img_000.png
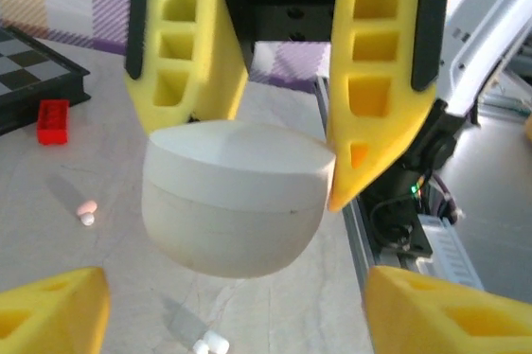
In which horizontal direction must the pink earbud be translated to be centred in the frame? right
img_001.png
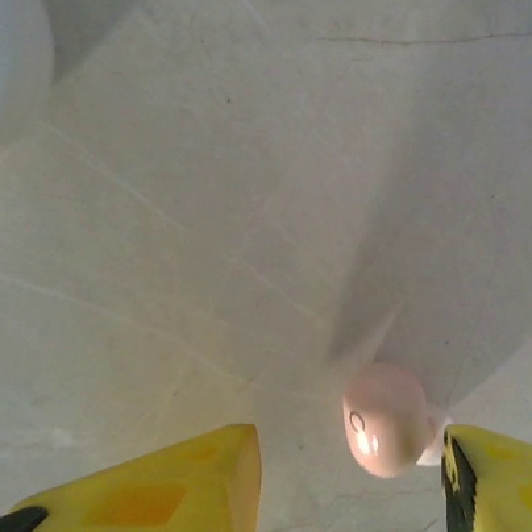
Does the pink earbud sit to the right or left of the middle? right
